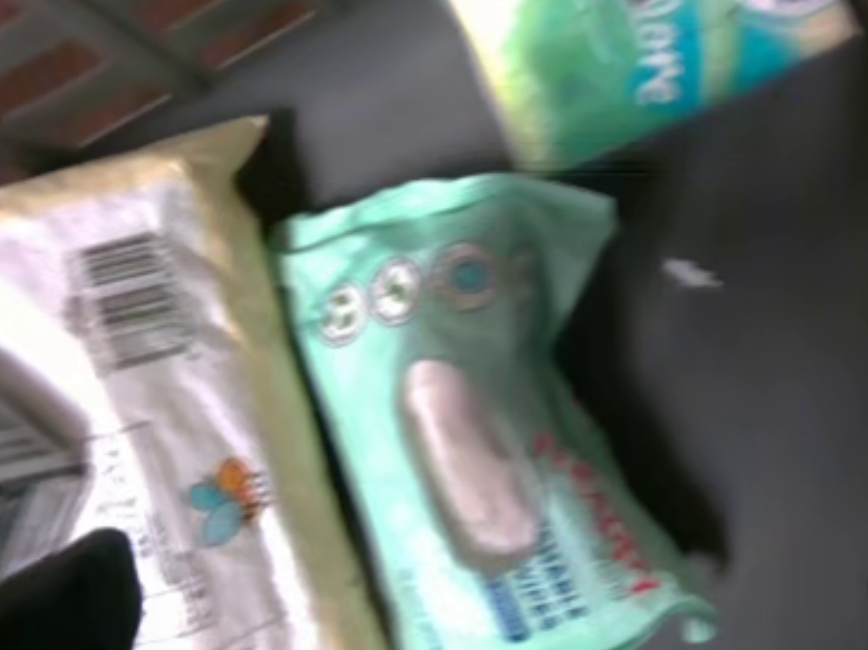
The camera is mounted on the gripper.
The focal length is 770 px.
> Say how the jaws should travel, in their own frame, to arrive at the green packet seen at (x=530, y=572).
right by 0.7 cm, down by 4.4 cm, forward by 4.4 cm
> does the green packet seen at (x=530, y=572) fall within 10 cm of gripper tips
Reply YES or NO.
YES
